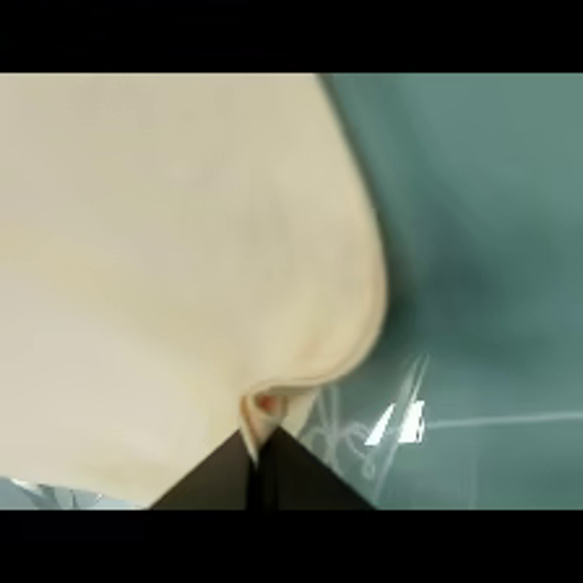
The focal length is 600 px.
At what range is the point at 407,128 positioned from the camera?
5.43 inches

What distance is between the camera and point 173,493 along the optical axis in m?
0.14

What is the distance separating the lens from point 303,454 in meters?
0.17

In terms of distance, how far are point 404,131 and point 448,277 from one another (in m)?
0.04

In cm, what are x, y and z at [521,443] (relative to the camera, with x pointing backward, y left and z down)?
(-16.7, -7.5, 3.4)

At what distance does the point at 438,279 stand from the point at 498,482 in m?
0.07

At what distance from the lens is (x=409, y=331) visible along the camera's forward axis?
167 mm

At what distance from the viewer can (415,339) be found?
167mm

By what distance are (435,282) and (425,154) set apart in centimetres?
3.4

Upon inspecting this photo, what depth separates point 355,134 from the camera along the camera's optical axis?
0.14 meters

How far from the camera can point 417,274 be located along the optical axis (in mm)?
157

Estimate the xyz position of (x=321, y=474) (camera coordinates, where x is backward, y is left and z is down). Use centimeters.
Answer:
(-15.1, -1.7, 3.8)

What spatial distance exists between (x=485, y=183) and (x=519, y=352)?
4.6 centimetres

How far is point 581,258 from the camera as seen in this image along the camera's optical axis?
132mm

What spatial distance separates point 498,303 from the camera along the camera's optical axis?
14.9cm

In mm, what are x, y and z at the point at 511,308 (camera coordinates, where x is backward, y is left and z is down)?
(-147, -64, -4)

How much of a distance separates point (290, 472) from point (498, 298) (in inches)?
2.69
